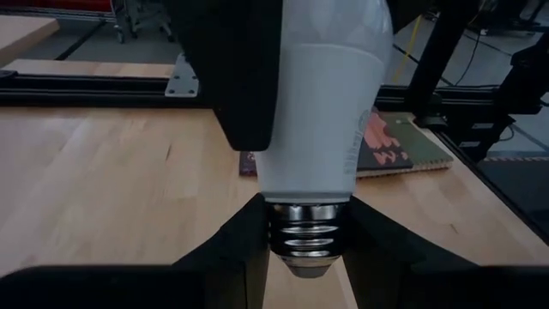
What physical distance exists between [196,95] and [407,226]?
1.158 ft

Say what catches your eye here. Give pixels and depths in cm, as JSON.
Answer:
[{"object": "lightbulb", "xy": [322, 128], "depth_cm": 8.7}]

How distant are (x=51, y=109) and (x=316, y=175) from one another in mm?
483

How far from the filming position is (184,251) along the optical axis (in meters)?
0.258

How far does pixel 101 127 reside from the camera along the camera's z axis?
0.391 meters

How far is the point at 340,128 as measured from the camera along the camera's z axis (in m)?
0.090

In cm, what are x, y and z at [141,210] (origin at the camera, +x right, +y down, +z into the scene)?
(-14.0, 5.6, 28.8)

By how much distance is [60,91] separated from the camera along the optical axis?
421 millimetres

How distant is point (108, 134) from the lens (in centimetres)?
38.1

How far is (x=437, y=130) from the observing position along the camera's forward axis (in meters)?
0.493

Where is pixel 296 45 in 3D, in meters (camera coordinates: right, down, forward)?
(0.006, -0.031, 0.077)

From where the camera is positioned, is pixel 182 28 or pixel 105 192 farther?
pixel 105 192

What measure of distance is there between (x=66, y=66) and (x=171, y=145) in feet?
1.084

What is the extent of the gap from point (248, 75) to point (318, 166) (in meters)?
0.037

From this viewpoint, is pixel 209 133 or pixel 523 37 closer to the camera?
pixel 209 133

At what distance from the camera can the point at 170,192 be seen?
312 mm

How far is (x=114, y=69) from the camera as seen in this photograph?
53.5 centimetres

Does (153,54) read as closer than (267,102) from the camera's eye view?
No
